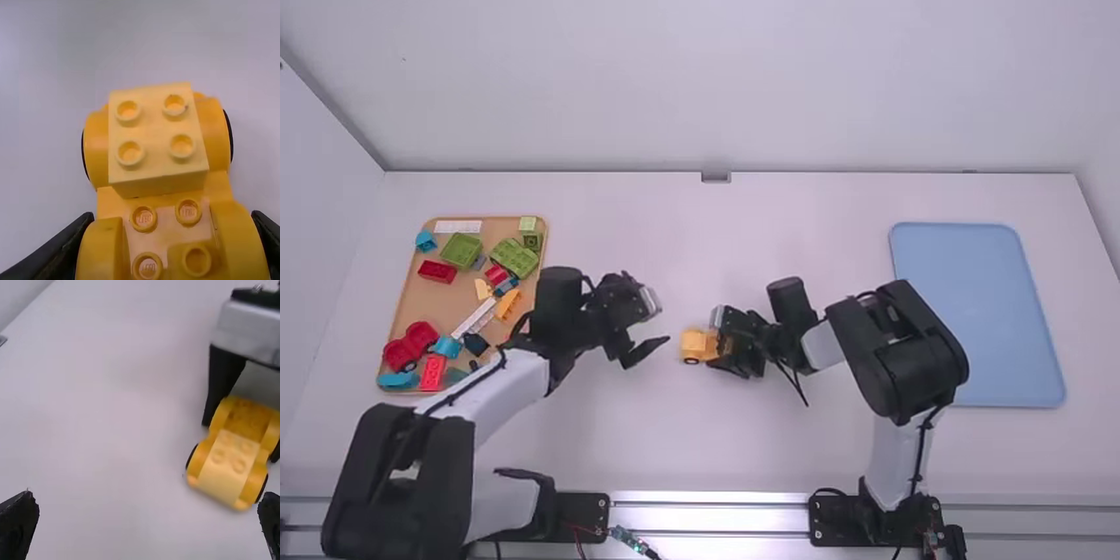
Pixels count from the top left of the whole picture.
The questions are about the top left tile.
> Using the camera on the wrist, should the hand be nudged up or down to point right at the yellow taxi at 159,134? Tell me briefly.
In the picture, up.
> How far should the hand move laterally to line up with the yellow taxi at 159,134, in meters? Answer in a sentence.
That's 0.005 metres to the left.
